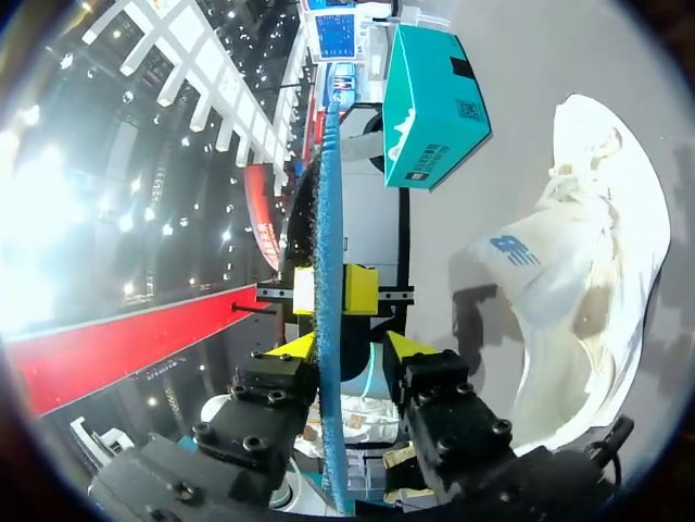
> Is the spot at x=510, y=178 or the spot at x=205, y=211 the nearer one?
The spot at x=510, y=178.
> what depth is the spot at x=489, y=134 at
Around 307 mm.
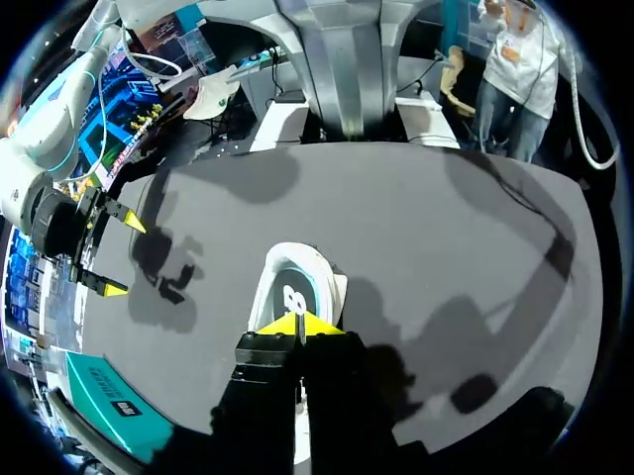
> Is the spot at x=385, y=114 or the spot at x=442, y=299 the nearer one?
The spot at x=442, y=299.
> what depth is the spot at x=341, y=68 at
Around 444 mm.
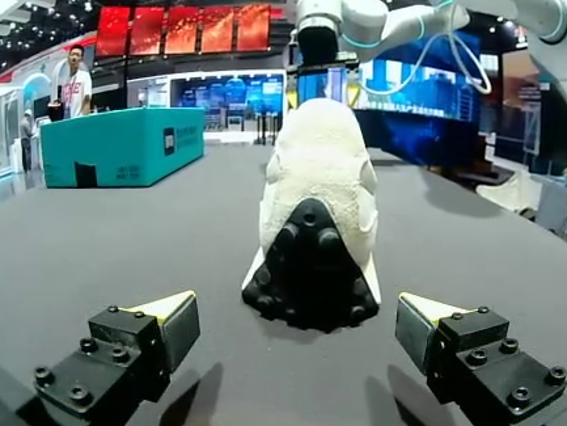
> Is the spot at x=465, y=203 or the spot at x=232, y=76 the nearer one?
The spot at x=465, y=203.
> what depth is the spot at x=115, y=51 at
Around 4470 mm.
